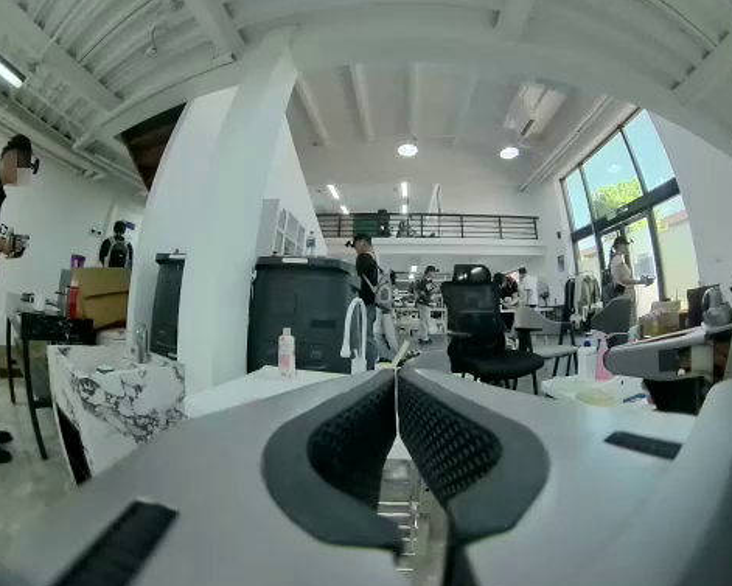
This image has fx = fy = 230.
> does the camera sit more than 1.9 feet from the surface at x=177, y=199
Yes
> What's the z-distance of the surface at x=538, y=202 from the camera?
17.8 feet
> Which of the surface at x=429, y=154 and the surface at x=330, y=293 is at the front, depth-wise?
The surface at x=330, y=293
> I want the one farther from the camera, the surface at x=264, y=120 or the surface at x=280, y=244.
The surface at x=280, y=244
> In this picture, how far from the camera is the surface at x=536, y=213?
18.2 feet
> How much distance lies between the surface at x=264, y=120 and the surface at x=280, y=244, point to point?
5.0 feet
